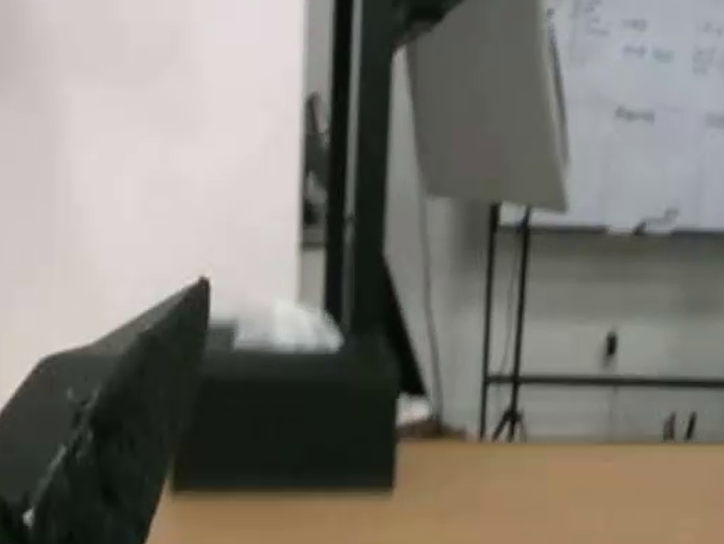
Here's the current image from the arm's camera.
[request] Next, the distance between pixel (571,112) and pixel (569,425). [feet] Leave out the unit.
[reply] 4
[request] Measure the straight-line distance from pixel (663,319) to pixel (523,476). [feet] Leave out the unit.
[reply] 9
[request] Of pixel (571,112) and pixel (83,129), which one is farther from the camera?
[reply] pixel (571,112)
